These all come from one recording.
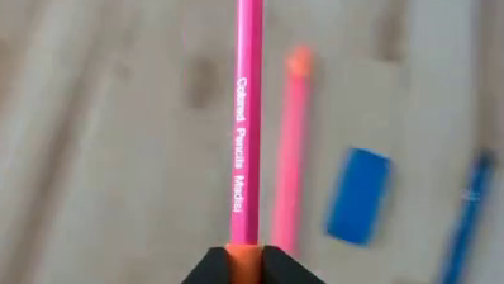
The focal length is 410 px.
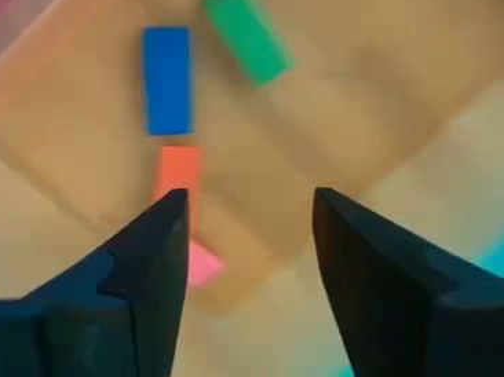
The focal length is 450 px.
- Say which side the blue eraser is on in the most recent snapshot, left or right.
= left
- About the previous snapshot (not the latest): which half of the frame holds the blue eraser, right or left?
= right
